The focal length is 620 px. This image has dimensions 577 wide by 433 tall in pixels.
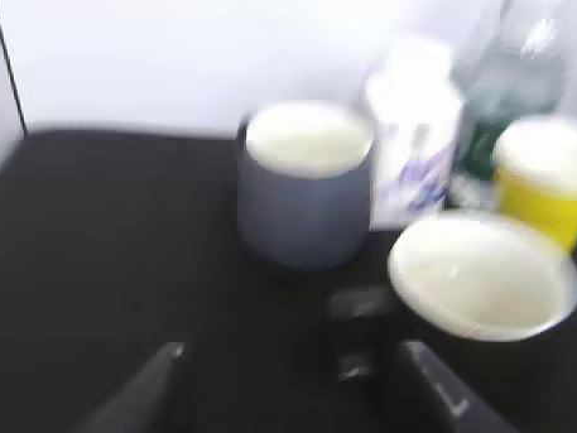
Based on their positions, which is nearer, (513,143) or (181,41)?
(513,143)

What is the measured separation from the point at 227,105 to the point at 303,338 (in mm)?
249

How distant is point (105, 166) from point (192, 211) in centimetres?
9.5

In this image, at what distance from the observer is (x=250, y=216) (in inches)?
15.43

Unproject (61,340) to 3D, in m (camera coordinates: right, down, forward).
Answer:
(-0.126, 0.069, 0.344)

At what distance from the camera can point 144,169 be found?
49.0 cm

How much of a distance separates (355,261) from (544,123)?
0.15m

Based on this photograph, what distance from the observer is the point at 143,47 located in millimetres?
499

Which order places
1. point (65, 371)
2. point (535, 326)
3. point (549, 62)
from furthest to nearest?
point (549, 62)
point (65, 371)
point (535, 326)

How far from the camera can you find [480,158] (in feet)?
1.45

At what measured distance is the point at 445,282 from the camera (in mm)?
312

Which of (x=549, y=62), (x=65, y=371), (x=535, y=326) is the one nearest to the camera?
(x=535, y=326)

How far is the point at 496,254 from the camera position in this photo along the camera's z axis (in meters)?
0.31

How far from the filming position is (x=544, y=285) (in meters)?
0.29

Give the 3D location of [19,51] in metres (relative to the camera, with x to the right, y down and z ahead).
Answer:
(-0.213, -0.131, 0.493)

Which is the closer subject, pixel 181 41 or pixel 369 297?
pixel 369 297

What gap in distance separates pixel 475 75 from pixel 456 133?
57 mm

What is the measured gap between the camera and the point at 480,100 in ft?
1.42

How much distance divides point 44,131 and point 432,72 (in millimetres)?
324

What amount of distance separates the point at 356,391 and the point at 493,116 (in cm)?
21.8

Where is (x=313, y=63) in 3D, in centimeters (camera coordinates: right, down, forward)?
(2.1, -12.5, 50.8)

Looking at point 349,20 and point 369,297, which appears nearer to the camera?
point 369,297

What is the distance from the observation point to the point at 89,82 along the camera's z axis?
51.5 cm
